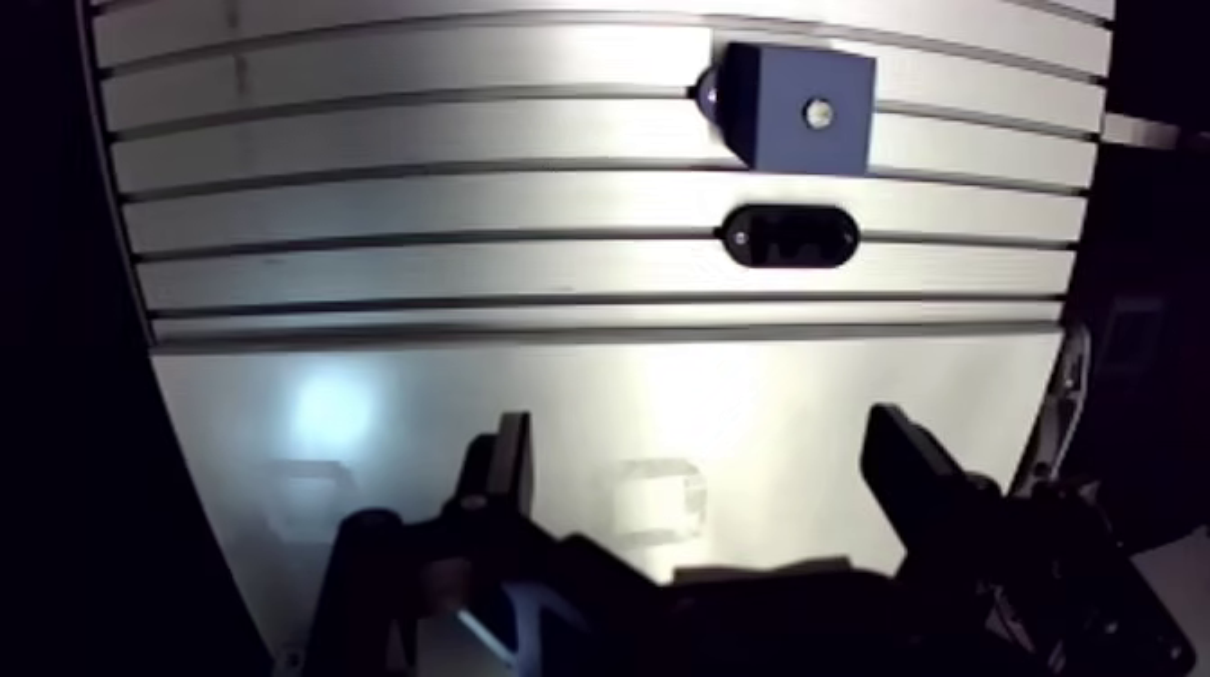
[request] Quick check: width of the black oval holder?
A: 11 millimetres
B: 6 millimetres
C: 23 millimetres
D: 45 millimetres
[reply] D: 45 millimetres
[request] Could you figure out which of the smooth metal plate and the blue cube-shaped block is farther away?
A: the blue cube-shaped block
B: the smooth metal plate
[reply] B: the smooth metal plate
